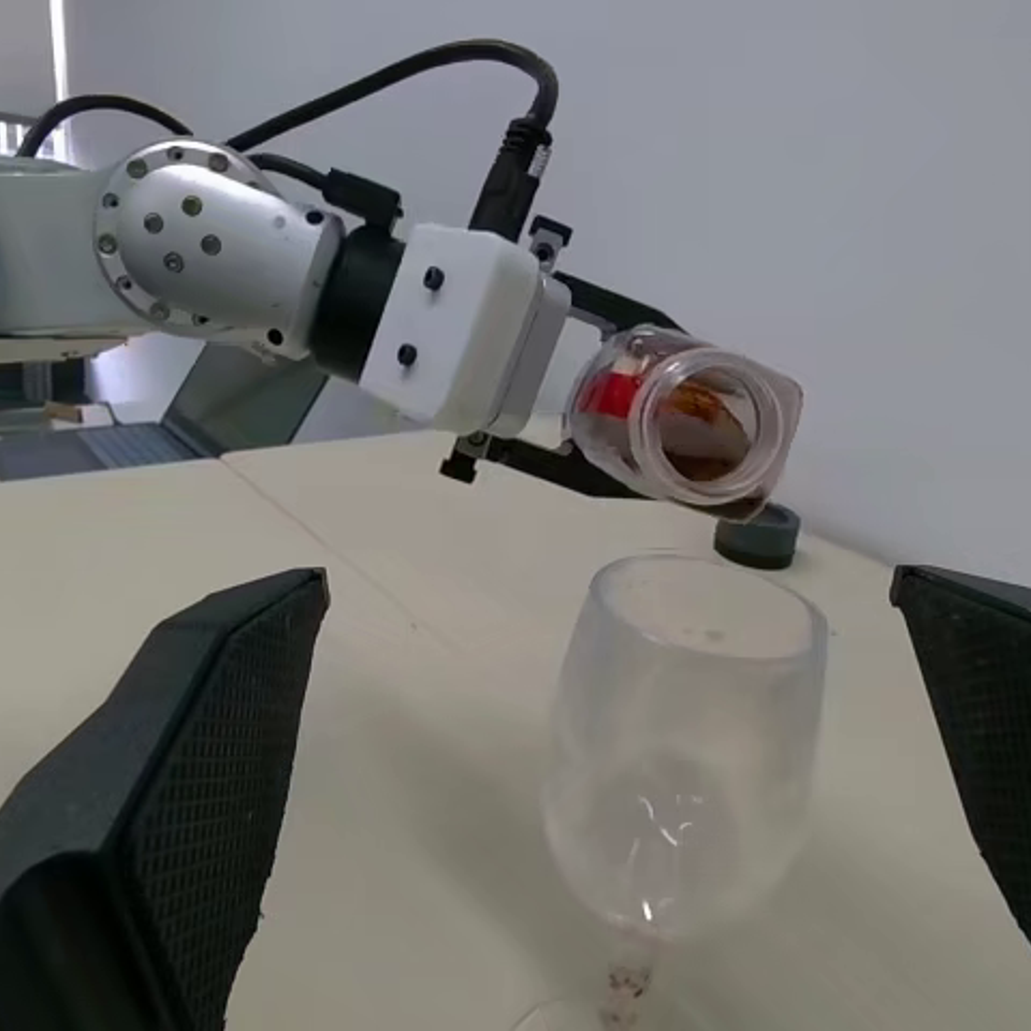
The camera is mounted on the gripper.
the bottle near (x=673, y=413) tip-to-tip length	6.0 cm
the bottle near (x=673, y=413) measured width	4.2 cm
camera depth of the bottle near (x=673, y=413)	21.8 cm
